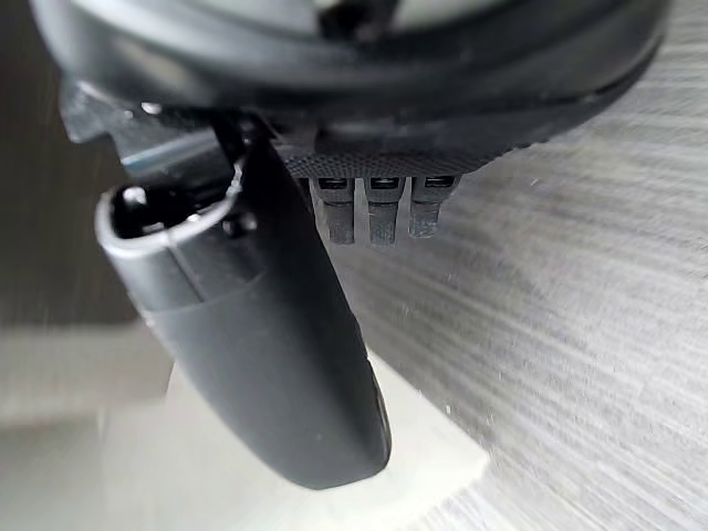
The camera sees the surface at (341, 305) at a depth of 6.7 centimeters.
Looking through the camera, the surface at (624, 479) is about 49.6 centimeters away.
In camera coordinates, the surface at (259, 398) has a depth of 6.1 centimeters.
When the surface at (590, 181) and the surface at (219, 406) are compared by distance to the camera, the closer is the surface at (219, 406).
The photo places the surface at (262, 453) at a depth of 7.0 centimeters.
